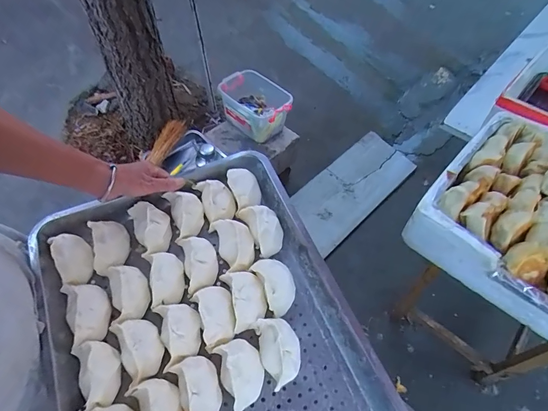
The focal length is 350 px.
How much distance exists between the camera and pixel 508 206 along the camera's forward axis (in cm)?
65.0

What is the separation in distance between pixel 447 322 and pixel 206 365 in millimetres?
1166

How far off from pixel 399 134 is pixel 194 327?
169.3 cm

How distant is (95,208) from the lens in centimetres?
56.2

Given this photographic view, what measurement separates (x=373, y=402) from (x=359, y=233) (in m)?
1.10

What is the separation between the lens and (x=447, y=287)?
1279mm

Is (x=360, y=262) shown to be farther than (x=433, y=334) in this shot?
Yes

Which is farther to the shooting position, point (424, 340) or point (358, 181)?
point (358, 181)

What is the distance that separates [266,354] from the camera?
1.572 ft

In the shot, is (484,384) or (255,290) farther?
(484,384)

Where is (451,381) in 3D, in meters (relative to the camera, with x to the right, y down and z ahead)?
(0.586, 0.580, 1.144)

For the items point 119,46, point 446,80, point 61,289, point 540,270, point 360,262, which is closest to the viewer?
point 61,289

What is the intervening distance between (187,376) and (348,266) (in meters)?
1.10

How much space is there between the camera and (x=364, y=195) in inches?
63.92

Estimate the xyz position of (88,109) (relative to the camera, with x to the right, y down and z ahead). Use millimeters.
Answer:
(-833, -428, 1552)

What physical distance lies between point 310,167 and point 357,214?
1.020 ft

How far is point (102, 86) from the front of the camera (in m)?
1.58

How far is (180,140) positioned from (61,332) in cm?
97.5

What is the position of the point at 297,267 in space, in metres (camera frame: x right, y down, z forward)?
(0.037, 0.100, 0.557)

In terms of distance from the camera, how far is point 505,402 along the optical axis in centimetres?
111.6

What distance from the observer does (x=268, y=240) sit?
0.56 metres

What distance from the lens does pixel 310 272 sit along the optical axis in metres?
0.54

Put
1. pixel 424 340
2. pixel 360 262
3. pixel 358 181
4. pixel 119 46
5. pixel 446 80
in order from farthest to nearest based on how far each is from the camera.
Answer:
pixel 446 80, pixel 358 181, pixel 360 262, pixel 424 340, pixel 119 46
